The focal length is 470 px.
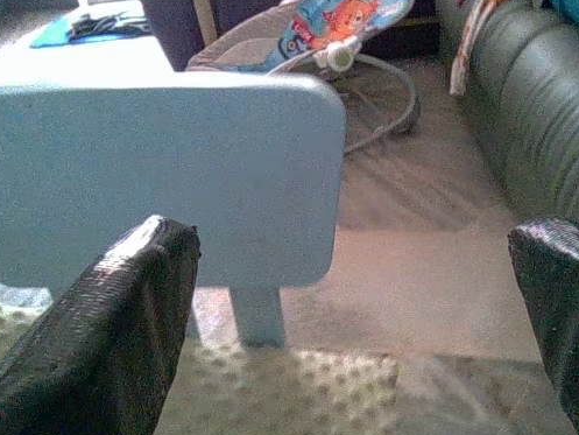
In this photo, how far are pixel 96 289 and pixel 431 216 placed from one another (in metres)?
1.081

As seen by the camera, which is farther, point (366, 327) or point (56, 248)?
point (366, 327)

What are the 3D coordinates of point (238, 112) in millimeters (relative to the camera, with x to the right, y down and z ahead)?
(-36, -75, 344)

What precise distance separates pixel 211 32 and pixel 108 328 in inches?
64.56

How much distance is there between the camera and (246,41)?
1396mm

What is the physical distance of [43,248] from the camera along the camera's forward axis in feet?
1.441

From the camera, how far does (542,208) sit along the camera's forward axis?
2.553 feet

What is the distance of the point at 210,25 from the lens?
1.550 metres

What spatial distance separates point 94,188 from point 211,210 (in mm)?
95

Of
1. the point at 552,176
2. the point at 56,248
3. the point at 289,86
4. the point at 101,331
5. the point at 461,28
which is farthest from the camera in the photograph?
the point at 461,28

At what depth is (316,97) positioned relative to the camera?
12.95 inches

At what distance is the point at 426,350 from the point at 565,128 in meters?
0.444

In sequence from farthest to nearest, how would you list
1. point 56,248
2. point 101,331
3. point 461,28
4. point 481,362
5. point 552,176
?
point 461,28
point 481,362
point 552,176
point 56,248
point 101,331

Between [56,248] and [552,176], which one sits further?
[552,176]

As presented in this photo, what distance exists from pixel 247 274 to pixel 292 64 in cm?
83.3

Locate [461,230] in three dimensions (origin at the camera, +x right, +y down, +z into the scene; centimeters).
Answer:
(38.9, 2.9, 104.6)

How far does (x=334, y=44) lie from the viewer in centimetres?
112.7

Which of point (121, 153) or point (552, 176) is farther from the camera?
point (552, 176)

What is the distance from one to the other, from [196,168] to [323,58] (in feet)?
2.772

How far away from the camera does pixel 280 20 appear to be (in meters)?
1.388

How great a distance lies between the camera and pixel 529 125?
2.535ft

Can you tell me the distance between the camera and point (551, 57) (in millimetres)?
752

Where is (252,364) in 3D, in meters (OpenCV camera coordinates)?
(-0.032, 0.131, 0.433)
